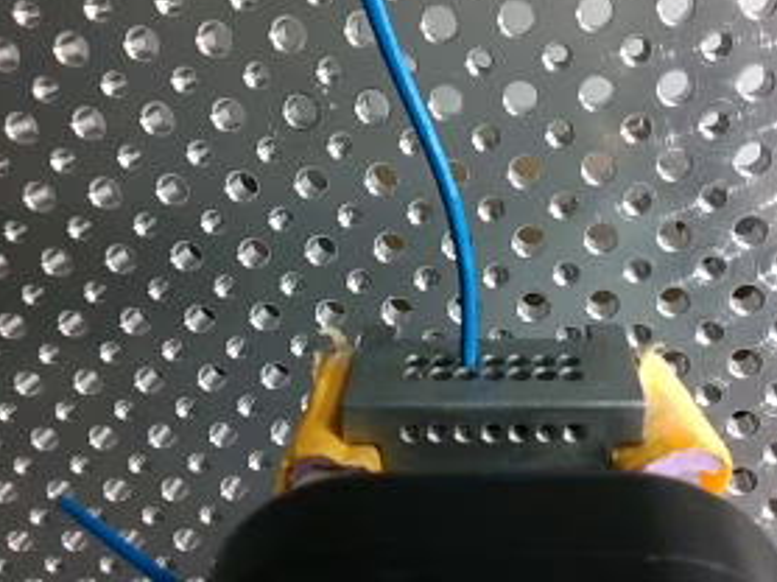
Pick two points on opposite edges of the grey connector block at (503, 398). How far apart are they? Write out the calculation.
Actual size: about 4.1 cm
Edge pixels: (344, 401), (641, 397)
Size in the image = sqrt((641 - 344)^2 + (401 - 397)^2) = 297 px
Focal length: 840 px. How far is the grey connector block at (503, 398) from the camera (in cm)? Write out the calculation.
Distance from the camera = focal length * actual size / size in the image = 840 * 4.1 / 297 = 11.6 cm
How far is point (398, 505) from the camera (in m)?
0.079
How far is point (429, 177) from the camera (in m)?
0.232
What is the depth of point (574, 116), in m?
0.223
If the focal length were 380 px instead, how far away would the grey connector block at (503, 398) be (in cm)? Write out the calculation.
Distance from the camera = focal length * actual size / size in the image = 380 * 4.1 / 297 = 5.2 cm
